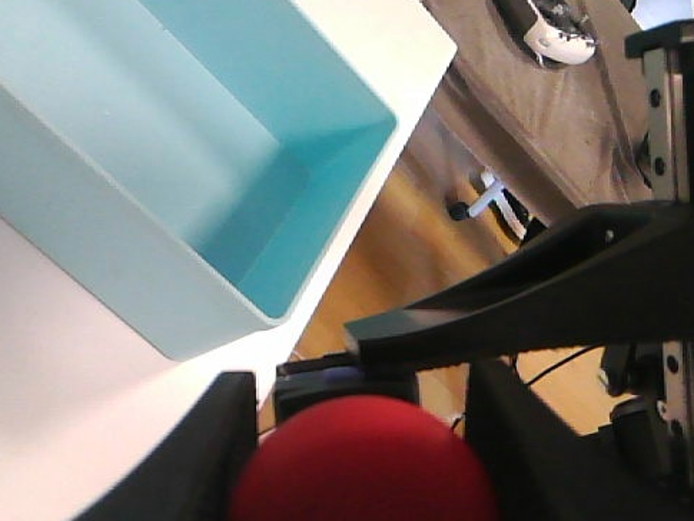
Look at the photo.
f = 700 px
What's the extra depth of the spot at (302, 221) beyond the box at (139, 274)? In mm, please. No need to be exact. Tell me briefly. -> The spot at (302, 221) sits deeper in the scene than the box at (139, 274), by 134 mm.
how far between the spot at (411, 388) and the box at (139, 274)
In mm, please. No need to be exact. Tell me briefly. -> As the crow flies, the spot at (411, 388) to the box at (139, 274) is 277 mm.
Check whether the spot at (196, 304) lies at a greater depth than the red button at (364, 494). -> Yes.
